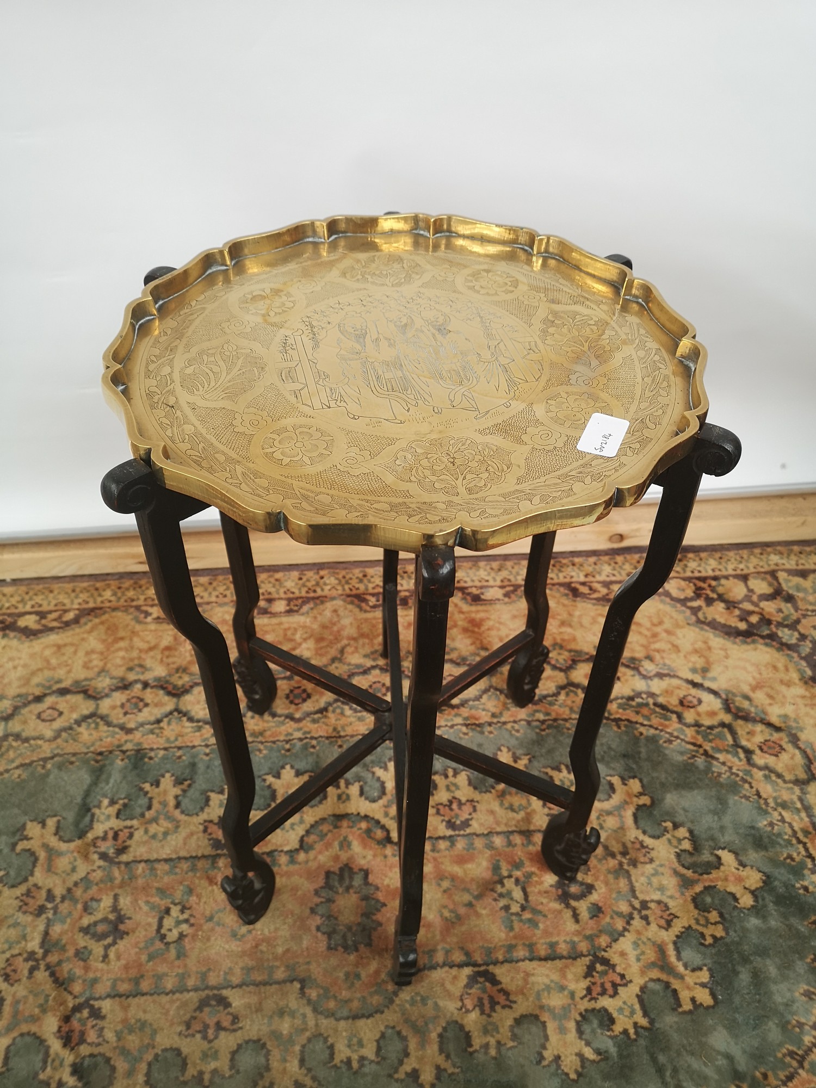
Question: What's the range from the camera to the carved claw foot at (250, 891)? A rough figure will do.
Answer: around 111cm

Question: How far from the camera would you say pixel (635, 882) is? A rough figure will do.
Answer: around 116cm

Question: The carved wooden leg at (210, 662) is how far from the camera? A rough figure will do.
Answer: around 95cm

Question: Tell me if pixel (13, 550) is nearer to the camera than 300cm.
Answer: yes

